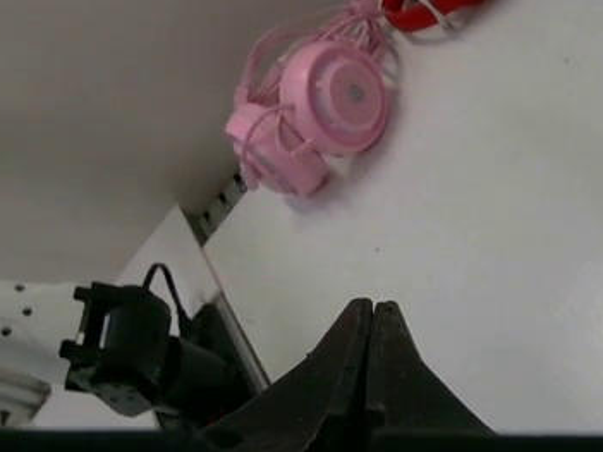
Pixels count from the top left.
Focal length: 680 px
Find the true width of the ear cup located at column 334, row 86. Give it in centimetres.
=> Approx. 9.8 cm.
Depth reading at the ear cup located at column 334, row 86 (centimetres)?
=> Approx. 58.0 cm.
